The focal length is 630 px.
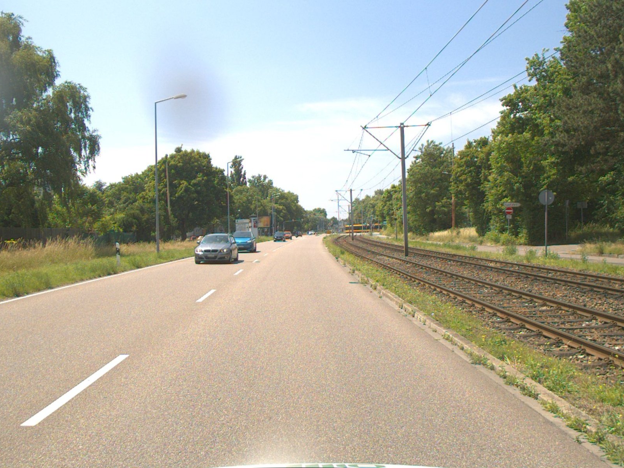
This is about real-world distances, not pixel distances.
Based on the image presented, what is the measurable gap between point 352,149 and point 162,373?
3034 centimetres

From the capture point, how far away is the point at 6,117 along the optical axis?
35251mm

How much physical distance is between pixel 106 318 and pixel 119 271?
13173mm

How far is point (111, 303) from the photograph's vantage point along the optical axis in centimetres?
1326

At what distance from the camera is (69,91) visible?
38.8 m

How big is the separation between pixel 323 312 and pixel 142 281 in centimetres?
901

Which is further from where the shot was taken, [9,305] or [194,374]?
[9,305]

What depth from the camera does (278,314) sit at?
11571 mm

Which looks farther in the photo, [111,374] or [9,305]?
[9,305]

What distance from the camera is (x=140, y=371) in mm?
6812

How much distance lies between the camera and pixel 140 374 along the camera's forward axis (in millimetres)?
6626

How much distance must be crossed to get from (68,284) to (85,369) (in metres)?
12.5

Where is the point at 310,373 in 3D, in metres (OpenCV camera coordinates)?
(-0.01, 1.43, 6.81)

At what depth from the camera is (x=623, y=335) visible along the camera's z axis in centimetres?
929

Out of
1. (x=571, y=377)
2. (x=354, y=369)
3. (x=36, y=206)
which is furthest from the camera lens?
(x=36, y=206)

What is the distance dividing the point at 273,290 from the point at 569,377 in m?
10.5

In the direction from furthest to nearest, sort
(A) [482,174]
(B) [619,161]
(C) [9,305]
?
(A) [482,174]
(B) [619,161]
(C) [9,305]

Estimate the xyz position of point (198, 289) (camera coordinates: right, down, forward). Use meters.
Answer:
(-2.98, 1.39, 16.47)

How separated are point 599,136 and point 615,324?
28.9 meters

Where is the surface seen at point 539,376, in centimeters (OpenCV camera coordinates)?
(234, 139, 653)

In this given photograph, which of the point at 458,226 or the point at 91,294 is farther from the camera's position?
the point at 458,226

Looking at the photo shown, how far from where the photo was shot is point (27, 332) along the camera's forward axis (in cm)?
948

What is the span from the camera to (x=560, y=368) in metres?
6.75
